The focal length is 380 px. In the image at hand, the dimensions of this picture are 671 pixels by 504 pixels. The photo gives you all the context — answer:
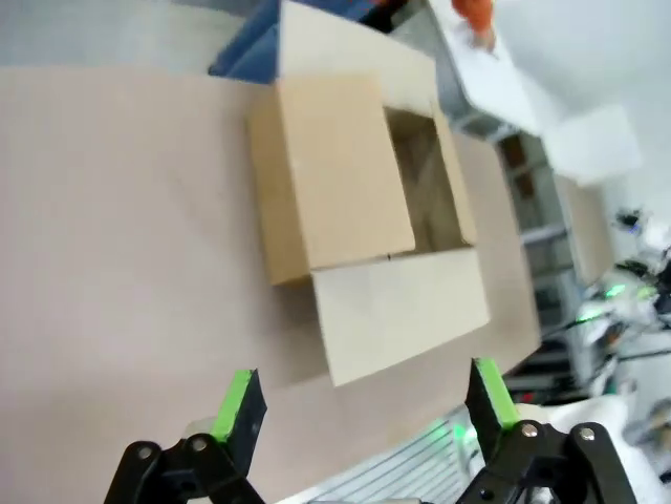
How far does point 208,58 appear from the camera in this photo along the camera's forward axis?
4.870 ft

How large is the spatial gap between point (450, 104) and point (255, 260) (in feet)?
3.665

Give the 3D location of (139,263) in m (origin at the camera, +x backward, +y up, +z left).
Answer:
(-0.389, 0.010, 0.231)

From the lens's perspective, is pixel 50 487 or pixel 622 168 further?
pixel 622 168

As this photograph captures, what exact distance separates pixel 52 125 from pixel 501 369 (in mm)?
940

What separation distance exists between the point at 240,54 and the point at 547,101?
177.0cm

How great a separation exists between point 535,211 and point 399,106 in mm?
2751

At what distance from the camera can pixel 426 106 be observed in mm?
598

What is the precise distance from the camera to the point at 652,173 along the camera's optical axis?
2.192 metres

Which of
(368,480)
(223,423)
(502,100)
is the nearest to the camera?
(223,423)

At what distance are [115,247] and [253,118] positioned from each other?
0.833 feet

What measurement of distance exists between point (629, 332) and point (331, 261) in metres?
2.499

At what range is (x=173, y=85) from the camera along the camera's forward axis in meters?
0.443

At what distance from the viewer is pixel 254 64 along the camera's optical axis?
1226 mm

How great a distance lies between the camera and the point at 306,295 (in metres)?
0.522

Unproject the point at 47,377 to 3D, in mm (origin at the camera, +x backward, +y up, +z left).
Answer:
(-302, -111, 310)

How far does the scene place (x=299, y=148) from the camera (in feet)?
1.376

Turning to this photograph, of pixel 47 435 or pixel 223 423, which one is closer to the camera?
pixel 223 423

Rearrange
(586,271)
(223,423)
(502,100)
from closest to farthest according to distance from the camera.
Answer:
(223,423), (502,100), (586,271)

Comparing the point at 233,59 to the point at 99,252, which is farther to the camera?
the point at 233,59

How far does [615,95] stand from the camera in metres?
2.195

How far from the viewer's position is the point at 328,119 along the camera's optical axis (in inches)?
17.02

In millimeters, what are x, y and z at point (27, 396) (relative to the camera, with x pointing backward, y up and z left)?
(-282, -130, 329)
